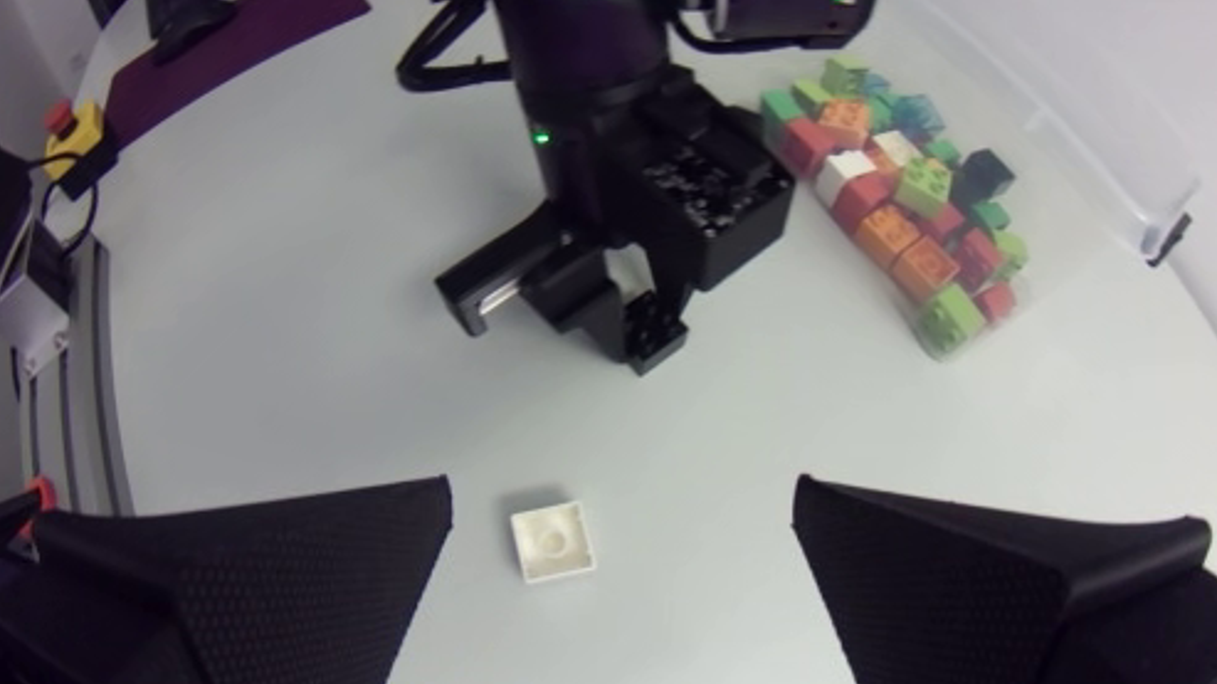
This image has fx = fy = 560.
How wide does the white brick at (554, 537) measure? [centimeters] Digits only. Answer: 3.2
Depth reading at the white brick at (554, 537)? [centimeters] Digits only. Answer: 23.6
